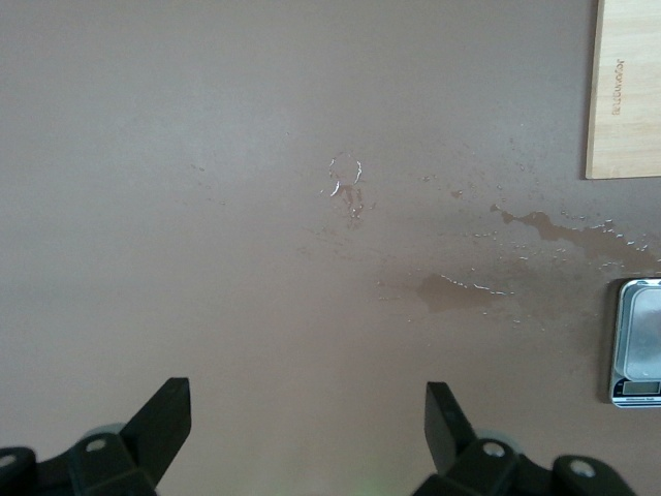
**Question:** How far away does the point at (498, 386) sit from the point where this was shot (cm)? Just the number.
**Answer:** 63.0

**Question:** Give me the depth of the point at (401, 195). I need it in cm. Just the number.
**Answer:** 57.5

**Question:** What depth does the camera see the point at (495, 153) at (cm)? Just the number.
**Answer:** 56.1

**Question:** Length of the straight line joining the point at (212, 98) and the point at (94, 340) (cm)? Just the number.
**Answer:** 41.7

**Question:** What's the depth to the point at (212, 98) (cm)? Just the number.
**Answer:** 55.4

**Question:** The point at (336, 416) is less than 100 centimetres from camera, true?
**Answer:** yes

